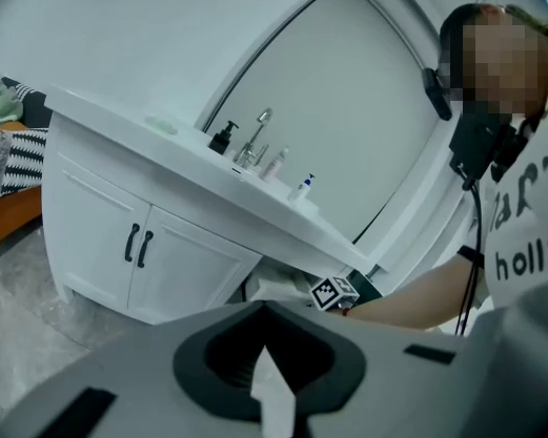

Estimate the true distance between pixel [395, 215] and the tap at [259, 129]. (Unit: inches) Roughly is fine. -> 54
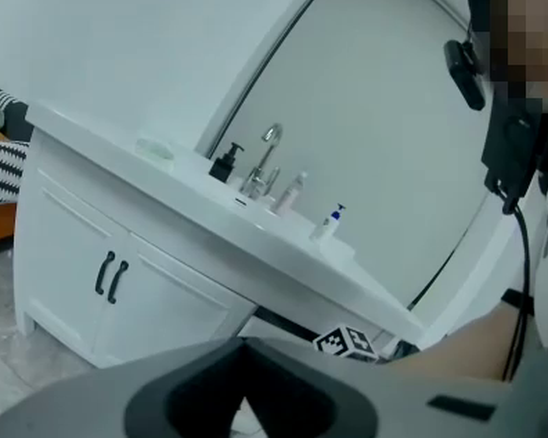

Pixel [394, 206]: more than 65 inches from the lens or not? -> no
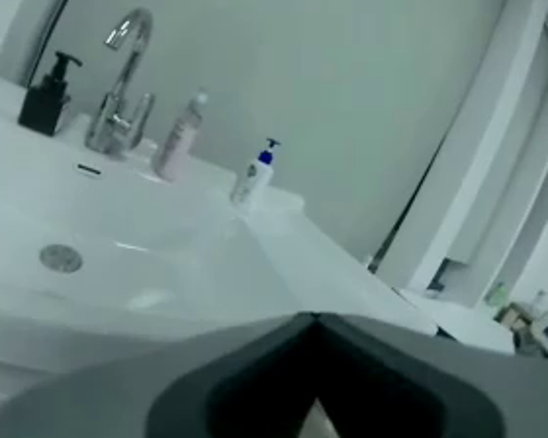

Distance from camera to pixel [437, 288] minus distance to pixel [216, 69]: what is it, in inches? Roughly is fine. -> 51
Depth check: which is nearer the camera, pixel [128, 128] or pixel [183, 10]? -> pixel [128, 128]
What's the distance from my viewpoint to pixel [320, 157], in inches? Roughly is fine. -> 41
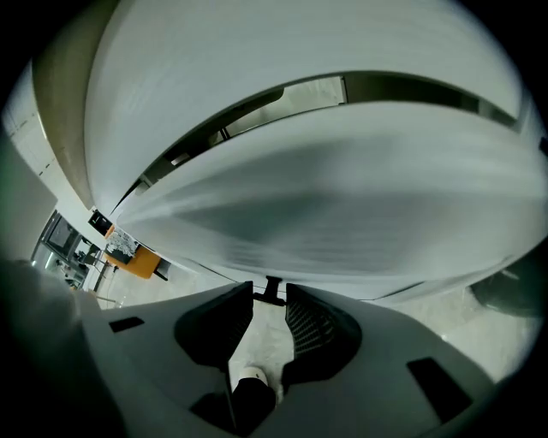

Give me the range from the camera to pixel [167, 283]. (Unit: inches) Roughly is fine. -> 34
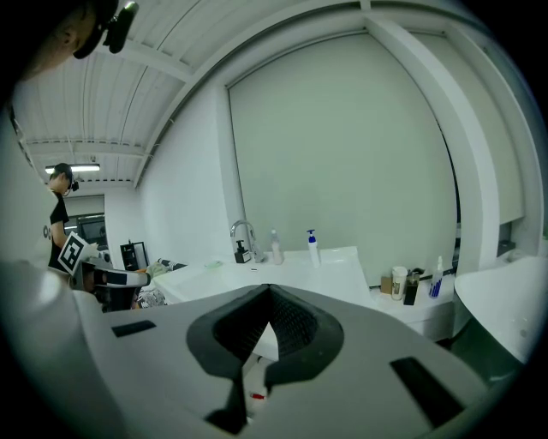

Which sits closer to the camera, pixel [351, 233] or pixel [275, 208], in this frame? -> pixel [351, 233]
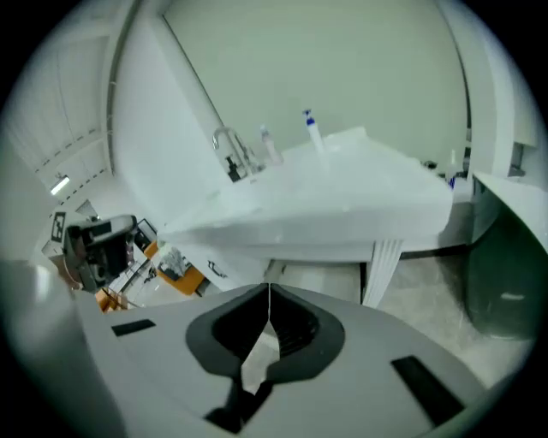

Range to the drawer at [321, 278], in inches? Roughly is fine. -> 13
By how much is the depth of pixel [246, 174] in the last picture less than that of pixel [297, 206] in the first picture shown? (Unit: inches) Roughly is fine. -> 4
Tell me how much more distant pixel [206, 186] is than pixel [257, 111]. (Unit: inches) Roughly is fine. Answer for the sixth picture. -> 12
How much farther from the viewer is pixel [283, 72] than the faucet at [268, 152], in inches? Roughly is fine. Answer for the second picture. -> 7
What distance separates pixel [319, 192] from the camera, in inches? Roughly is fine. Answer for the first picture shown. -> 45
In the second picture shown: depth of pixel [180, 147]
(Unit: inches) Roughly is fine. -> 29
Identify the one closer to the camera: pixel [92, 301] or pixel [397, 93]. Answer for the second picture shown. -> pixel [92, 301]
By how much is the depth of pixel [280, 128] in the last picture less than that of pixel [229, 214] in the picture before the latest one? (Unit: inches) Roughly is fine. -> 10
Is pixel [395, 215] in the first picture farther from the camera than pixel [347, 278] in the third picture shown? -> yes
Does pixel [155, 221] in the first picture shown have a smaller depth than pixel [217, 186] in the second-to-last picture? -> yes
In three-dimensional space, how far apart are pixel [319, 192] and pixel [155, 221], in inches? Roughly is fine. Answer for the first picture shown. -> 41
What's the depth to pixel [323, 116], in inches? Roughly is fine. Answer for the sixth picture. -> 22
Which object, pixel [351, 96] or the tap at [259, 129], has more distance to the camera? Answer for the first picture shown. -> pixel [351, 96]
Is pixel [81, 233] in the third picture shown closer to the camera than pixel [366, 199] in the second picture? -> yes
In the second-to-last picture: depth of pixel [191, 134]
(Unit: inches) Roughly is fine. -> 43
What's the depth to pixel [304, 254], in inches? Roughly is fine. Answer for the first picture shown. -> 17
